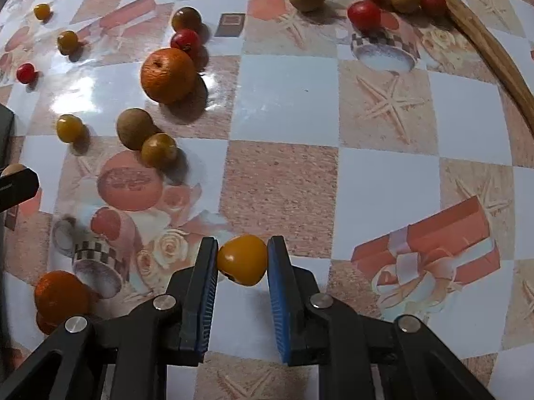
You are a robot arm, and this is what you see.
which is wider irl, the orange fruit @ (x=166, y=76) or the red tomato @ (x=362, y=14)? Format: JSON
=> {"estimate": "orange fruit"}
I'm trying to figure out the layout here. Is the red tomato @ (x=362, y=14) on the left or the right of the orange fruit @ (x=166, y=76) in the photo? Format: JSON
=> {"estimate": "right"}
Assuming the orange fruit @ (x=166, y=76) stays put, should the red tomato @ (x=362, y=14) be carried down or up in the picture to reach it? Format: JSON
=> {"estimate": "down"}
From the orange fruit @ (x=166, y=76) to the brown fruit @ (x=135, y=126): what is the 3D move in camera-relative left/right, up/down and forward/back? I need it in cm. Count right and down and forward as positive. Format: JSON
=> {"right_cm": -2.0, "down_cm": 2.9, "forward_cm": 0.3}
